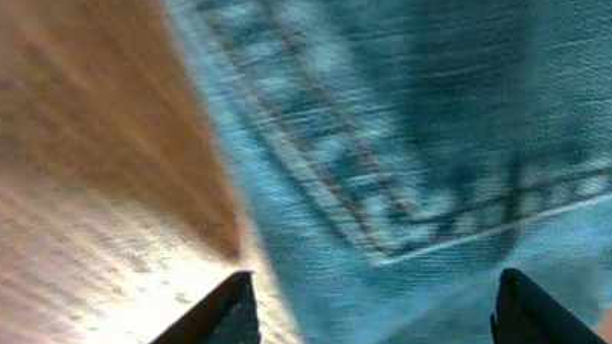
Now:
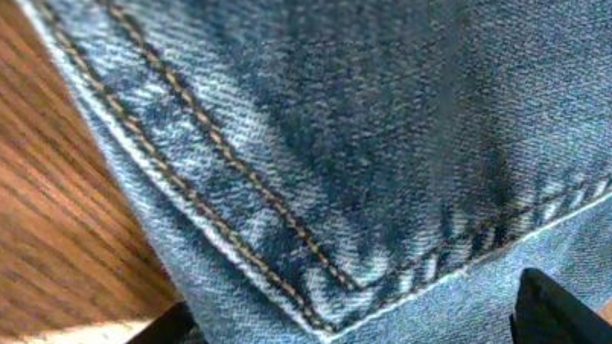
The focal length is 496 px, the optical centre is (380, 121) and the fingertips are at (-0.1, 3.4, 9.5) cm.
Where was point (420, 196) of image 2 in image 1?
[497, 139]
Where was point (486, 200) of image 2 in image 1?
[564, 153]
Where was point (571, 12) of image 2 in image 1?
out of view
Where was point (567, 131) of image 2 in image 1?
out of view
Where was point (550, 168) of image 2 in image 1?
out of view
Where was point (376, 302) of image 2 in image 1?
[435, 237]
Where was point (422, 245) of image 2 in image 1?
[489, 191]
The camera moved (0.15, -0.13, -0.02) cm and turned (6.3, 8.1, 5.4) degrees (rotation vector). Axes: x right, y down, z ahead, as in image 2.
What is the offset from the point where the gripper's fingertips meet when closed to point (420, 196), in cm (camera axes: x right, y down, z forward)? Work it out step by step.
In image 1: (497, 139)
Lens distortion: small, but the point shifts too little to triangulate reliably
Estimated depth ≈ 7.5 cm
Right of the camera = (x - centre x) * depth / focal length = (420 - 380) * 7.5 / 496 = 0.6 cm
Down from the camera = (y - centre y) * depth / focal length = (196 - 121) * 7.5 / 496 = 1.1 cm
From the fingertips = (right, down, depth) - fingertips = (0.6, 1.1, 7.5) - (-0.1, 3.4, 9.5) = (0.7, -2.3, -2.0) cm
Between the fingers? no
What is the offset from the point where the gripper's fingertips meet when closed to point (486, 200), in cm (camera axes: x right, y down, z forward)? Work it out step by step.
In image 1: (564, 153)
Lens distortion: small
Without the rotation = (564, 153) rotated by (-6.3, -8.1, -5.4) degrees = (494, 192)
Disparity in x = 494 - 486 = 8 px, too small to triangulate
Estimated depth ≈ 8.6 cm
Right of the camera = (x - centre x) * depth / focal length = (486 - 380) * 8.6 / 496 = 1.8 cm
Down from the camera = (y - centre y) * depth / focal length = (200 - 121) * 8.6 / 496 = 1.4 cm
From the fingertips = (right, down, depth) - fingertips = (1.8, 1.4, 8.6) - (-0.1, 3.4, 9.5) = (1.9, -2.0, -0.9) cm
Between the fingers? no
